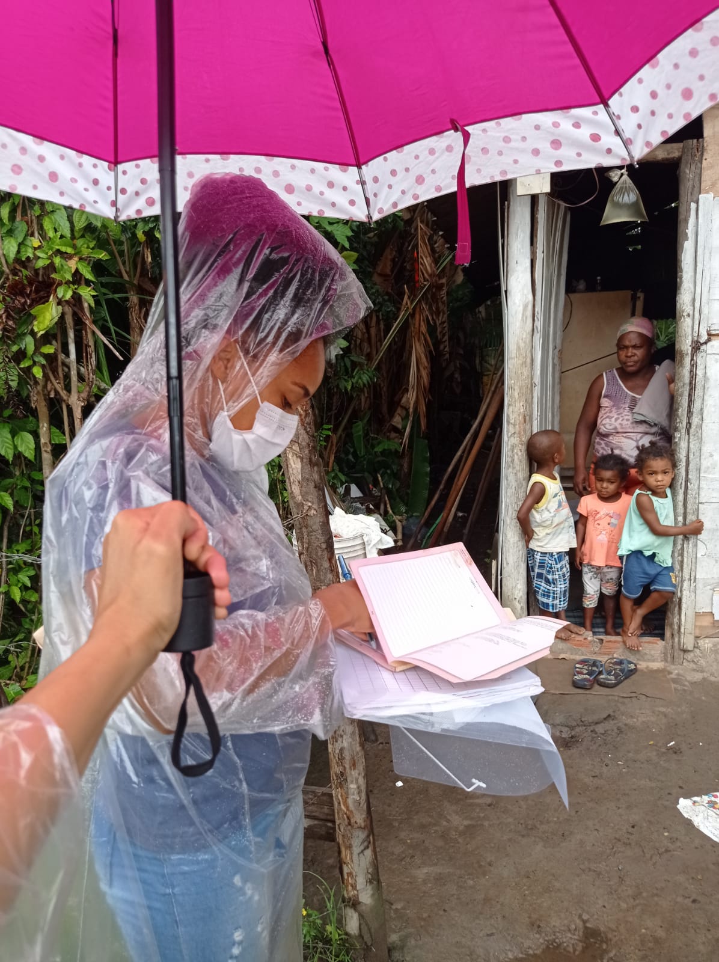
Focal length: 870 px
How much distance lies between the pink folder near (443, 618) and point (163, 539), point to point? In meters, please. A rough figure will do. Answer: 0.6 m
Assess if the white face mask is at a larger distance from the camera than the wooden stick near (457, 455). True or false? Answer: false
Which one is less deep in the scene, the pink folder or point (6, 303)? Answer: the pink folder
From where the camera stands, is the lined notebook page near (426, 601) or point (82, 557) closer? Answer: point (82, 557)
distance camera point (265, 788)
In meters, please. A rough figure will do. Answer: 1.2 m
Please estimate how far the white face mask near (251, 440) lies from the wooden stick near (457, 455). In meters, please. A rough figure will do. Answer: 3.0 m
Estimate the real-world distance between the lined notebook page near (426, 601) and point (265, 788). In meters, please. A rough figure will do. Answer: 0.4 m
